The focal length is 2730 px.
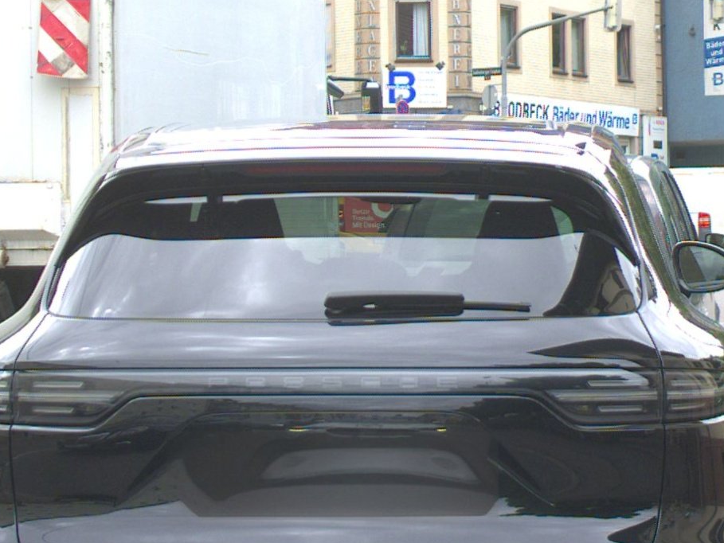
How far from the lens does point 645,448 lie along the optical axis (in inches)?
229

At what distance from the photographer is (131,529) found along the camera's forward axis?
582 cm

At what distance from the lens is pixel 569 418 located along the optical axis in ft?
18.8

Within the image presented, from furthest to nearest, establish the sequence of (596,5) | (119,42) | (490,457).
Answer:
(596,5)
(119,42)
(490,457)

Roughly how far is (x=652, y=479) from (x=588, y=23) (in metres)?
68.4

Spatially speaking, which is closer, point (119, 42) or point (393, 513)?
point (393, 513)

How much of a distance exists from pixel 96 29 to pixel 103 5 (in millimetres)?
151

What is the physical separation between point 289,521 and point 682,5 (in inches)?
2896

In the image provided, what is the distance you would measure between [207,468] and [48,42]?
25.4 ft

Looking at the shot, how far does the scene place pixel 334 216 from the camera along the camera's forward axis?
19.3 ft

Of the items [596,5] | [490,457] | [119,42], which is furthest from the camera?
[596,5]

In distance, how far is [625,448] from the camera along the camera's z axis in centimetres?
581

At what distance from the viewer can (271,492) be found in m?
5.86

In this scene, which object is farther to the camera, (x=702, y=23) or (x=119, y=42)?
(x=702, y=23)

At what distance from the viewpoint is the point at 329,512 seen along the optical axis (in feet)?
18.7

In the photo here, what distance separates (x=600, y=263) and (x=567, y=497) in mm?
560

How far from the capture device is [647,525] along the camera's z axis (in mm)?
5771

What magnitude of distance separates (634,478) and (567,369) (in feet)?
0.90

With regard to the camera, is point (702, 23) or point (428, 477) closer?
point (428, 477)

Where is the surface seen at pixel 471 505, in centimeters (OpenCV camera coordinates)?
(23, 49, 581)

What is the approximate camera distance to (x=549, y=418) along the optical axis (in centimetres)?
573

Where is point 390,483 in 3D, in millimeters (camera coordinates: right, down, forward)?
(61, 452, 5861)

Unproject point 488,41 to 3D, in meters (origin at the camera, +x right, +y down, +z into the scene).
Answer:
(3.20, -5.80, 68.92)
